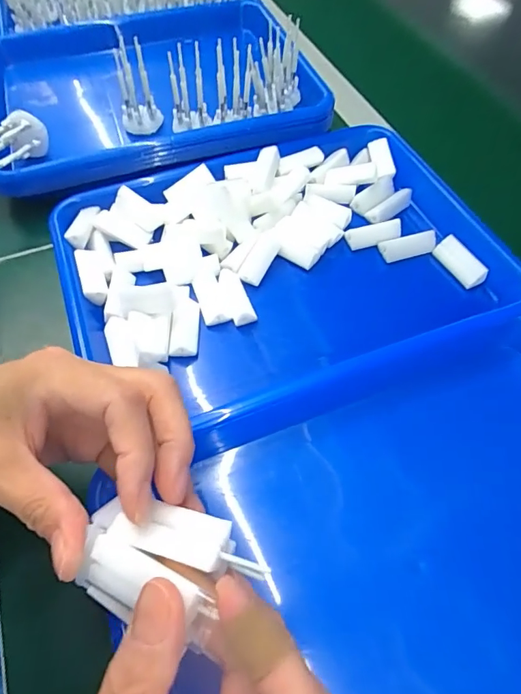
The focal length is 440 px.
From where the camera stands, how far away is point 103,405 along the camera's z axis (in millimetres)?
175

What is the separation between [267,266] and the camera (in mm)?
364

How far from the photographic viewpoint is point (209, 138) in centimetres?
40.4

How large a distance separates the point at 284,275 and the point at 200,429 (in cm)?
15.0

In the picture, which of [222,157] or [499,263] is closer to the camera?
[499,263]

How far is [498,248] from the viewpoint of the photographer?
1.126ft

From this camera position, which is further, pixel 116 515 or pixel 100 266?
pixel 100 266

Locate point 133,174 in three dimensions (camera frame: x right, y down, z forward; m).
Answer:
(-0.114, -0.154, 0.392)

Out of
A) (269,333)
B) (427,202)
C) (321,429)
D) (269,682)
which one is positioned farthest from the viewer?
(427,202)

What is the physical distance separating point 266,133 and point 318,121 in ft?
0.181

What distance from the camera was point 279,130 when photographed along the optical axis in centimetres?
41.4

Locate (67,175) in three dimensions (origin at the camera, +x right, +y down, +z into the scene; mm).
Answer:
(-169, -150, 384)

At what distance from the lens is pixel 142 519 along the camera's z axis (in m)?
0.167

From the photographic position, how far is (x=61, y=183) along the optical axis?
0.385 metres

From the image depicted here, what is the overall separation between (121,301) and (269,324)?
0.112 metres

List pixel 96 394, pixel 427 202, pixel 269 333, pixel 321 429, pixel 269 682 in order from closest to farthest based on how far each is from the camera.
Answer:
pixel 269 682 < pixel 96 394 < pixel 321 429 < pixel 269 333 < pixel 427 202

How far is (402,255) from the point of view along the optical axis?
370 mm

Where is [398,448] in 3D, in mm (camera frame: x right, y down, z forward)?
(99, 73, 314)

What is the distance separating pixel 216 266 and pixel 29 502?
229 mm

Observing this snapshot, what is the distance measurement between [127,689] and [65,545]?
0.175 ft

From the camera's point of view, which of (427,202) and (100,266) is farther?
(427,202)

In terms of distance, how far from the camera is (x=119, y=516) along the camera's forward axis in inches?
6.99

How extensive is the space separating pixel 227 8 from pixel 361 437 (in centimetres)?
52.8
